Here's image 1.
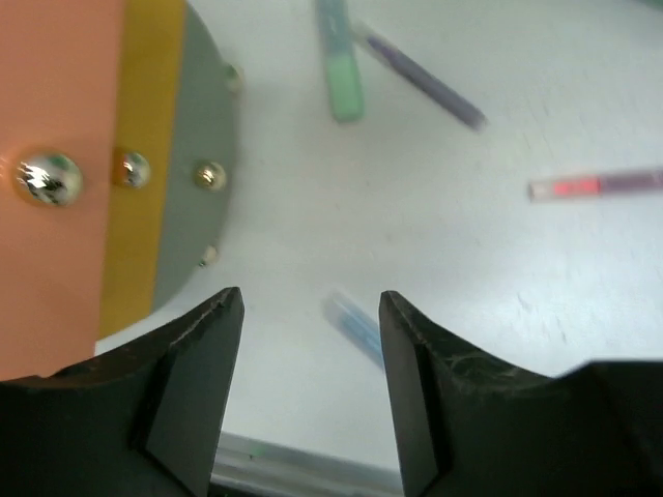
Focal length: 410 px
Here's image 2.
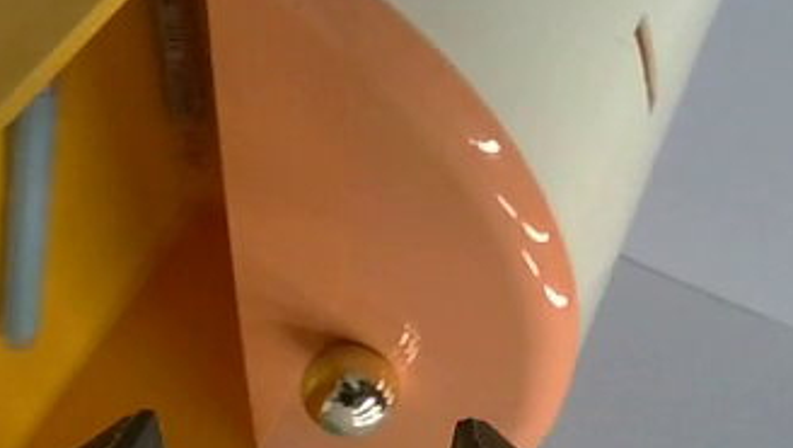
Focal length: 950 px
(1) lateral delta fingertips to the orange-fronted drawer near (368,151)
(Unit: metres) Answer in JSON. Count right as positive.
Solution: {"right_m": 0.01}
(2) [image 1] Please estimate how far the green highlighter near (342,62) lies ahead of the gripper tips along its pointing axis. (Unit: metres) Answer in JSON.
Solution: {"answer_m": 0.22}
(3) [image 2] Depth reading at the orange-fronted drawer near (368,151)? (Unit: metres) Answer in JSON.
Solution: {"answer_m": 0.18}
